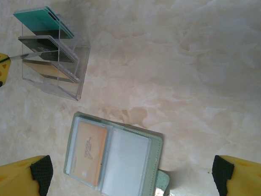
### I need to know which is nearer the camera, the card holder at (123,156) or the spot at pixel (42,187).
The spot at pixel (42,187).

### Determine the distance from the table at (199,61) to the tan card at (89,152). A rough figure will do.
20 cm.

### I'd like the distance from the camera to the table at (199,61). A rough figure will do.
19 cm.

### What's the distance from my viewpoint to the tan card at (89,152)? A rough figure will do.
25 cm.

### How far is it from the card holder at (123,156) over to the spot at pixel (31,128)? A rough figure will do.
23 cm.

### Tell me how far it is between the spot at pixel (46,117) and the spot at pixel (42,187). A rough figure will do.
27 cm.

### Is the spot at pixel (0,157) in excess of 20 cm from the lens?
Yes.

